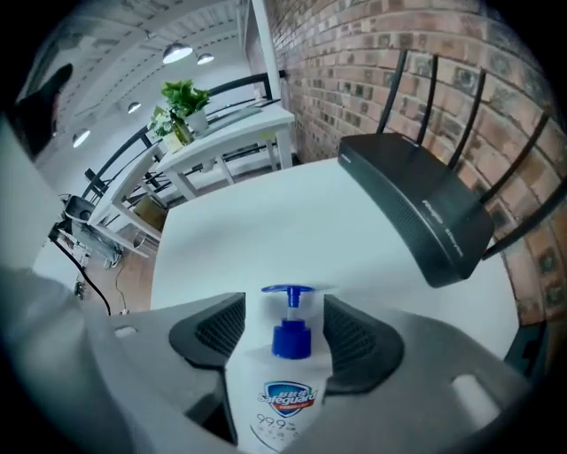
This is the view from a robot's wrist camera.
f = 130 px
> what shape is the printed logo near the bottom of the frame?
It's shaped like a shield.
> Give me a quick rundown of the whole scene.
A gripper is positioned around a white Safeguard pump bottle with a blue top, over a white tabletop. A black router-like device with several antennas sits to the right, by a brick wall. Behind are more white tables with green plants, under hanging lamps.
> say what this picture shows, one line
A wrist or gripper camera view of a white pump bottle between the gripper's jaws, with a black router-like box on a white table beyond it.
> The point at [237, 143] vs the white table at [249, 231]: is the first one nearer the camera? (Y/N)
N
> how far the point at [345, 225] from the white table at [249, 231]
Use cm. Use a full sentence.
The straight-line distance between the point at [345, 225] and the white table at [249, 231] is 11.8 cm.
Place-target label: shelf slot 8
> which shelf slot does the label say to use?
The label says shelf slot 8.
